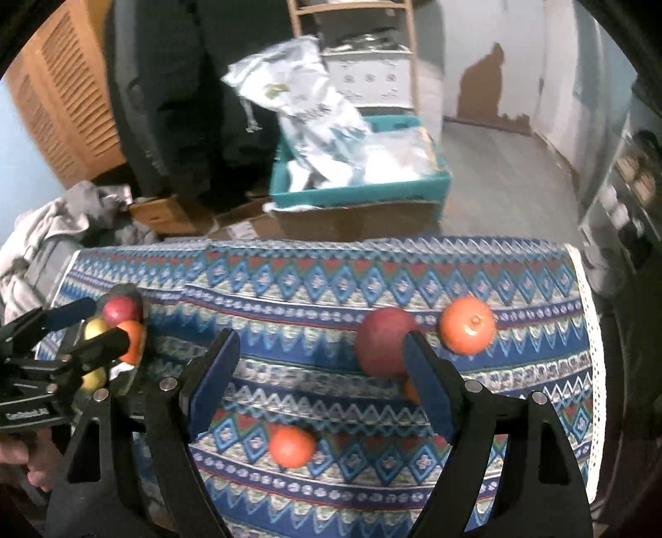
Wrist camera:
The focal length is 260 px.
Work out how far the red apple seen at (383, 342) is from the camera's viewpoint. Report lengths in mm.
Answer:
Roughly 215 mm
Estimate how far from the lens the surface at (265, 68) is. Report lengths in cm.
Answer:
Roughly 38.1 cm
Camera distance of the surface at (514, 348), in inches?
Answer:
Roughly 9.2 in
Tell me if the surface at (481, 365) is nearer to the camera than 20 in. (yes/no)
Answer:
Yes
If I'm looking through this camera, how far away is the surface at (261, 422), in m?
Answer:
Roughly 0.244 m
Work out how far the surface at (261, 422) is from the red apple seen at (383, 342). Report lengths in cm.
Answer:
Roughly 16.5 cm
